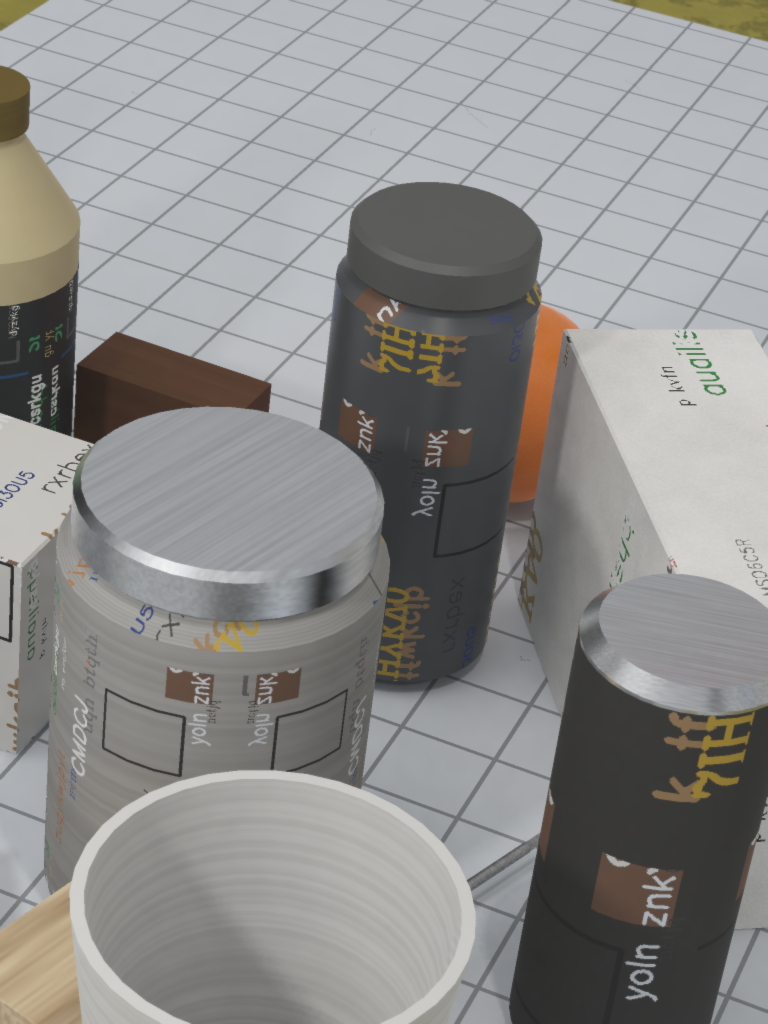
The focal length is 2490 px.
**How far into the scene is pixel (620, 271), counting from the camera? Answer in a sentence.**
From where the picture was taken, pixel (620, 271) is about 102.6 cm away.

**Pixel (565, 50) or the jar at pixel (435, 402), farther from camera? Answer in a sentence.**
In terms of distance to the camera, between pixel (565, 50) and the jar at pixel (435, 402) the larger belongs to pixel (565, 50).

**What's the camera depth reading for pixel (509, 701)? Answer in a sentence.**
The estimated depth of pixel (509, 701) from the camera is 78.0 cm.

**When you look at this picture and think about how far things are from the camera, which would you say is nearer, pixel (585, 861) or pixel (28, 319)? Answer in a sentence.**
When pixel (585, 861) and pixel (28, 319) are compared by distance to the camera, the closer is pixel (585, 861).

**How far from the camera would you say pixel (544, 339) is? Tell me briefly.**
From the lens, pixel (544, 339) is about 83.8 cm away.

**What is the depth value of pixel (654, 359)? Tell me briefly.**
In camera coordinates, pixel (654, 359) has a depth of 75.6 cm.

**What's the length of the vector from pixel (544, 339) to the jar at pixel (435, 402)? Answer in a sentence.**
From pixel (544, 339) to the jar at pixel (435, 402) it is 13.1 cm.

